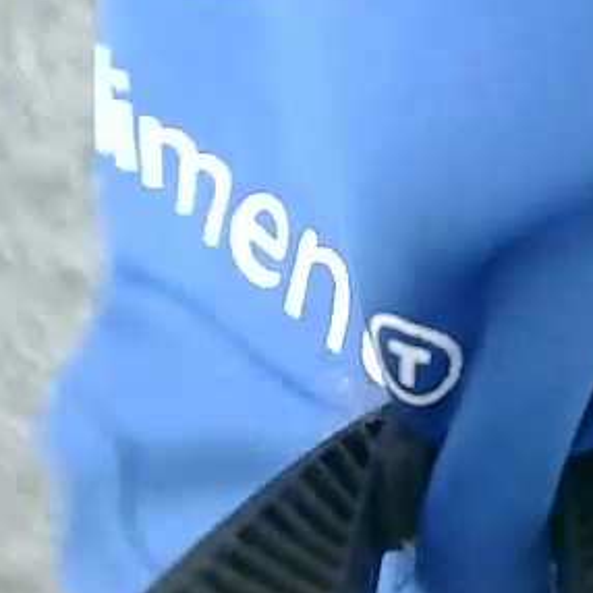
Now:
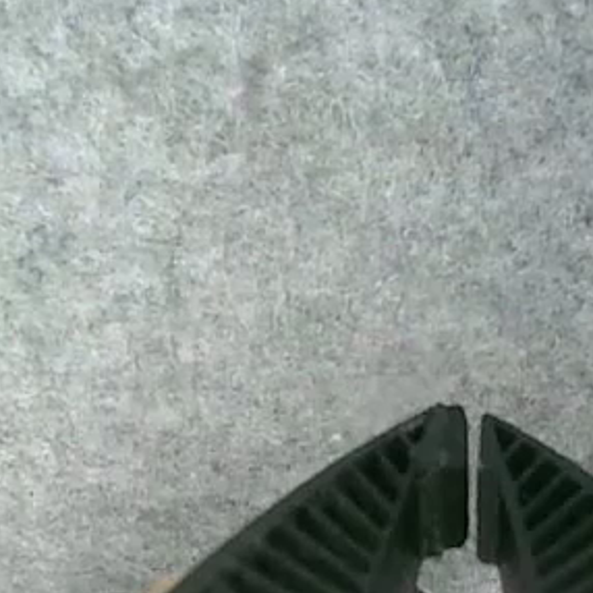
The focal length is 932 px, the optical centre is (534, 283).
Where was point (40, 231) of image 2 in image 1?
hidden
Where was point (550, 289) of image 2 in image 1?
out of view
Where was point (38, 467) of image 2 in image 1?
out of view
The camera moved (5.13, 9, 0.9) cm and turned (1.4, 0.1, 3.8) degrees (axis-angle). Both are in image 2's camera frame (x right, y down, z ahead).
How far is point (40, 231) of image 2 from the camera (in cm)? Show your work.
Same point in image 1: hidden, so can't triangulate
Depth ~ 22.3 cm
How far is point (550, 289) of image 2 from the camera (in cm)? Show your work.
Same point in image 1: out of view, so can't triangulate
Depth ~ 23.0 cm
